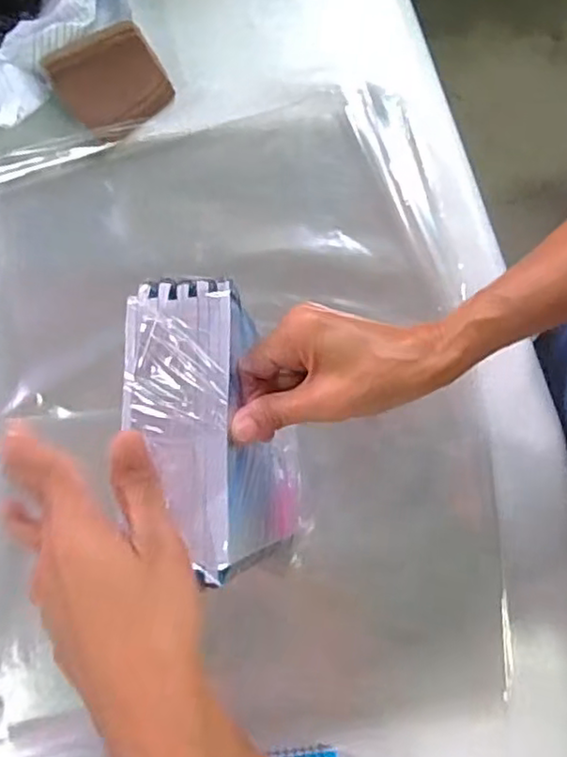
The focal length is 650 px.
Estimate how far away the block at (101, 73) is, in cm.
58.2
